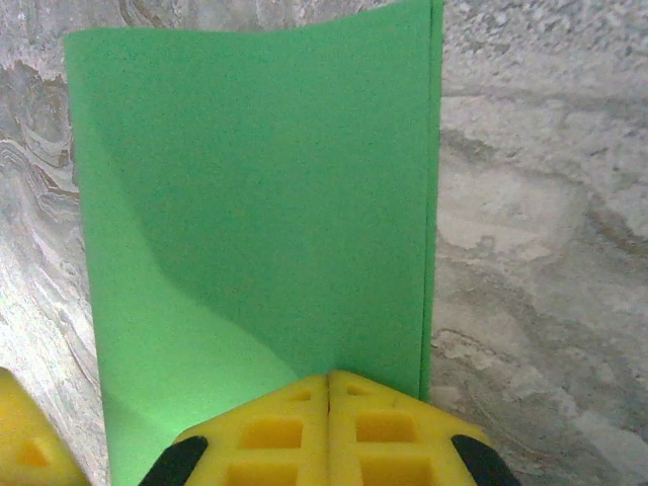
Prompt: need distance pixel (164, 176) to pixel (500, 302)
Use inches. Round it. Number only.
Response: 4

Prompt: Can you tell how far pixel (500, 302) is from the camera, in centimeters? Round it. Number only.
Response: 7

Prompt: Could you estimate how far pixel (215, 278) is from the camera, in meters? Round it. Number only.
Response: 0.11

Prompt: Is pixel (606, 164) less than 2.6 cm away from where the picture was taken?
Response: no

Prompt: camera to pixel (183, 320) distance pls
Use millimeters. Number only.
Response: 124

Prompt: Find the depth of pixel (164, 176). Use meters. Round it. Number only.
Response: 0.12

